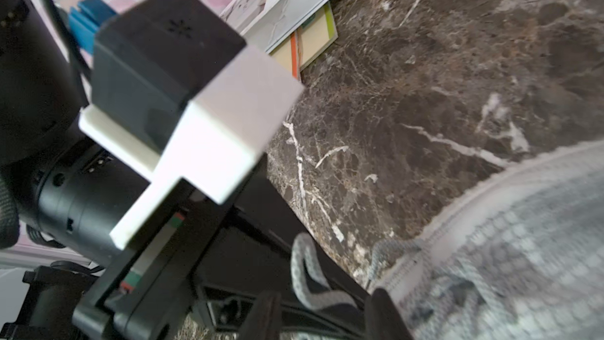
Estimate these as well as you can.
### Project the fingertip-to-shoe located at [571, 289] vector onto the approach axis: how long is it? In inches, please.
1.0 inches.

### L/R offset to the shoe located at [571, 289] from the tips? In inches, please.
Right 3.9 inches.

